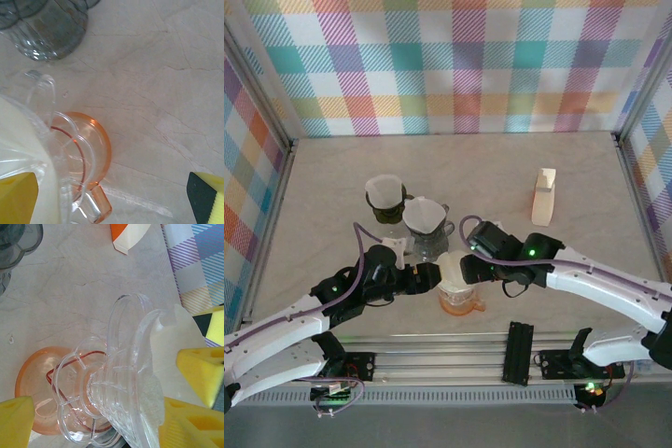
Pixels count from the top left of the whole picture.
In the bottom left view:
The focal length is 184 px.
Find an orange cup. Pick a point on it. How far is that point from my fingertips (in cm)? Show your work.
Where the fingertips would meet: at (91, 405), depth ≈ 9.3 cm
Orange cup: at (34, 382), depth ≈ 21.9 cm
Ahead = object depth − fingertip depth = 21.9 − 9.3 = 12.6 cm
Right of the fingertips ≈ -6.7 cm
Down from the fingertips ≈ 2.0 cm
Straight-line distance = √(ahead² + right² + down²) = √(12.6² + (-6.7)² + 2.0²) = 14.4 cm
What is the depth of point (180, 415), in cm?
6.9
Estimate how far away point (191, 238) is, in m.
0.633
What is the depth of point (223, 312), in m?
0.180
